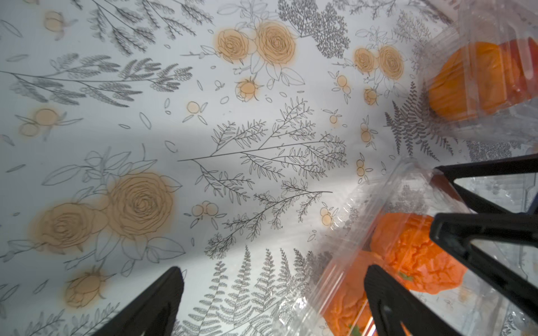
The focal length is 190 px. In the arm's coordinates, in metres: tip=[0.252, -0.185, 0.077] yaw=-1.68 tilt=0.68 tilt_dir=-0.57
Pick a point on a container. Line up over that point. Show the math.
Container: pixel (479, 61)
Going straight down, the gripper lands at: (246, 243)
Gap right in the image: about 0.224 m
Gap up in the image: about 0.160 m
Image right, in the arm's axes = (cos(yaw), sin(yaw)) = (cos(-1.68), sin(-1.68)) = (-0.109, -0.994)
Image up, in the arm's axes = (-sin(yaw), cos(yaw)) = (0.994, -0.109)
Move = gap right * image right + gap up * image up = 0.224 * (-0.109, -0.994) + 0.160 * (0.994, -0.109) = (0.135, -0.240) m
Target = tip + move = (0.252, -0.185) + (0.135, -0.240) = (0.387, -0.425) m
Length of the move = sqrt(0.135^2 + (-0.240)^2) = 0.275 m
Lined up before the move (within 0.02 m)? 0.275 >= 0.02, so no
